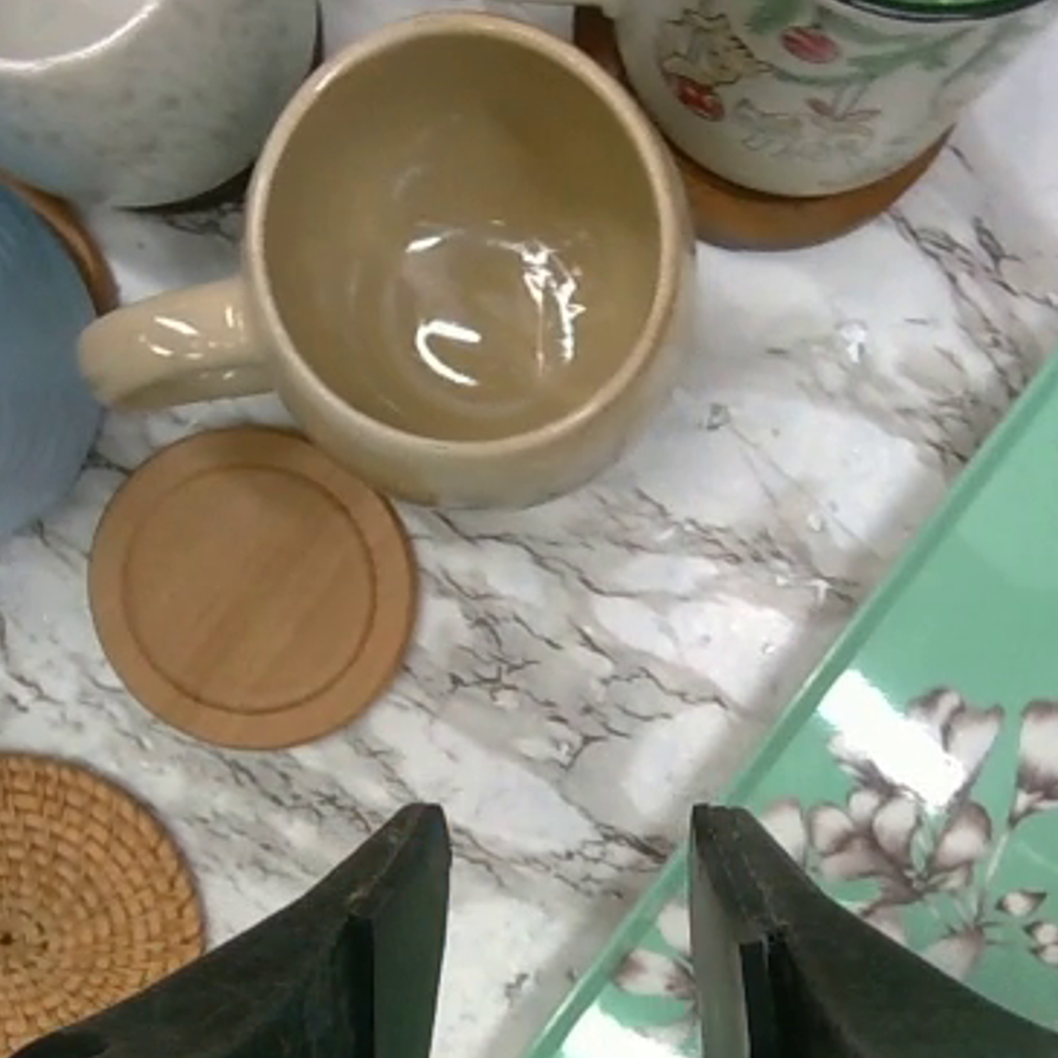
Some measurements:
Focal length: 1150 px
Give the depth of the tan cup located at (462,288) relative to the camera. No need to be exact. roughly 307 millimetres
Would you say the tan cup located at (462,288) is wider than 38 millimetres? yes
